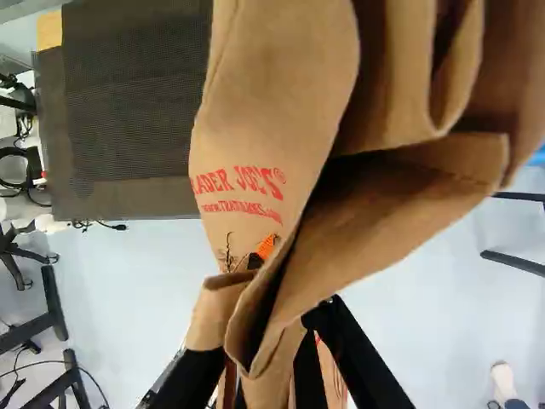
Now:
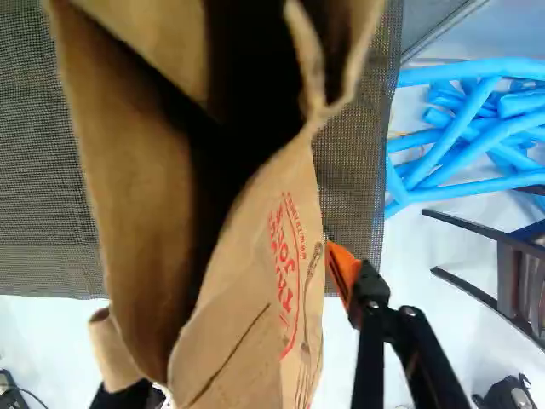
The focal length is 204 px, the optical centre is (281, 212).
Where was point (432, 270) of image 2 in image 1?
[481, 253]
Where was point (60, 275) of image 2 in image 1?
[187, 200]
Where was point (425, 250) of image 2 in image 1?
[472, 231]
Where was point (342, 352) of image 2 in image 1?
[391, 342]
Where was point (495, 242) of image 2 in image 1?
out of view
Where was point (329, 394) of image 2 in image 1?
hidden
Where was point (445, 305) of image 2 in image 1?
[500, 292]
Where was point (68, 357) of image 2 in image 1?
[130, 336]
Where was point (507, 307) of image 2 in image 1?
out of view
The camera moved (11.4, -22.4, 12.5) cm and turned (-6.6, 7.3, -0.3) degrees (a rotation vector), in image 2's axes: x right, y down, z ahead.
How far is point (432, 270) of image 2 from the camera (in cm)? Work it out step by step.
Same point in image 1: (481, 253)
Lens distortion: small
With the camera's turn undone = (481, 253) rotated by (6.6, -7.3, 0.3) degrees = (433, 227)
Shift in y = 227 - 270 = -43 px
Pixels from centre = 227 - 212 = 15 px
Depth = (focal length × move down - pixels from centre × move ahead) / shift = (204 × (-22.4) - 15 × 12.5) / (-43) = (-4569.6 - 187.5) / (-43) = -4757.1 / (-43) = 110.6 cm
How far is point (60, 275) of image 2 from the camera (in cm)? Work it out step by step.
Same point in image 1: (187, 200)
Lens distortion: too large to triangulate
Estimated depth ≈ 39.6 cm
